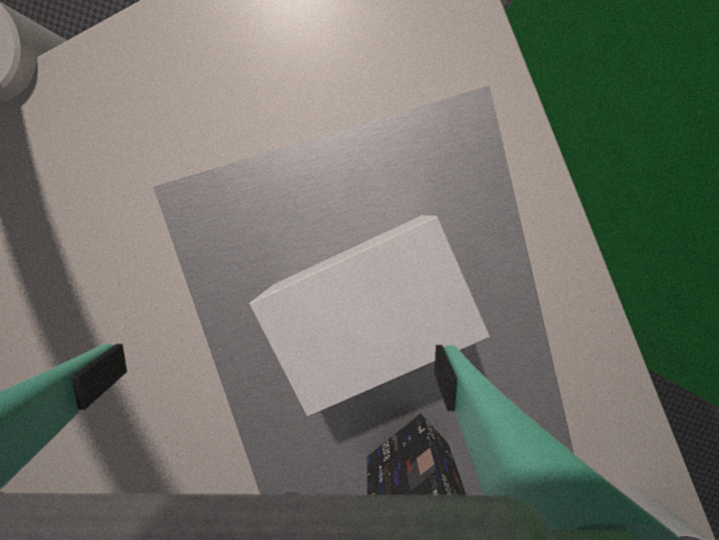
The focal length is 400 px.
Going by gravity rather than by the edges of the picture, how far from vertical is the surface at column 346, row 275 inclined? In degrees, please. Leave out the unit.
90
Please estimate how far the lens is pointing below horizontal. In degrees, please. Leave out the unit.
82
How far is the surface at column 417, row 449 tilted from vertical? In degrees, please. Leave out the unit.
0
